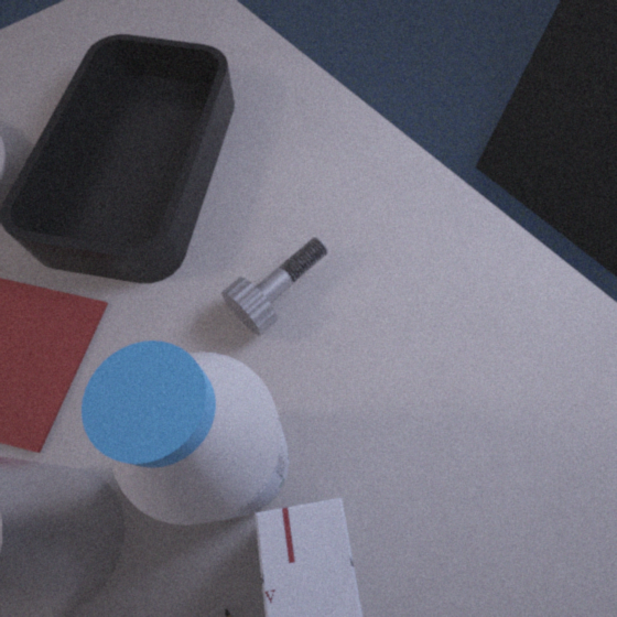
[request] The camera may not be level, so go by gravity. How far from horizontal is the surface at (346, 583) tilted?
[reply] roughly 0°
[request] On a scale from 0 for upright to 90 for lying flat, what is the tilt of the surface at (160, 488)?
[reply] roughly 25°
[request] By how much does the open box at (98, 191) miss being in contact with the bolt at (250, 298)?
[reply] roughly 48 millimeters
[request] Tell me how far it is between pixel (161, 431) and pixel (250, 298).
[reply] roughly 175 millimeters
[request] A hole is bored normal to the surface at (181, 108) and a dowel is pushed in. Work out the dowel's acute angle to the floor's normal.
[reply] roughly 0°
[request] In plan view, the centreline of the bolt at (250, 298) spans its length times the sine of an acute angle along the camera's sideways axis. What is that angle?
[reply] roughly 44°
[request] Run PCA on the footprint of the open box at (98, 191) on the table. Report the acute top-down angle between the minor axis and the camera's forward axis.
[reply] roughly 80°
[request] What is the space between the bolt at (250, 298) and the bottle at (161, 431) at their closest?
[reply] roughly 48 millimeters
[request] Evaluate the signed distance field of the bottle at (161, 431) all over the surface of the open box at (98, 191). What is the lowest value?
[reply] roughly 110 millimeters
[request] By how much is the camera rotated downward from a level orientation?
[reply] roughly 66°
